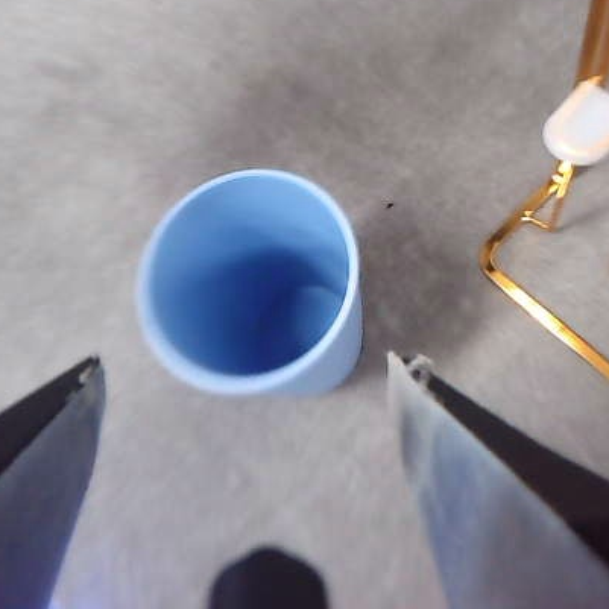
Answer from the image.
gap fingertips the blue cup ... 8 inches
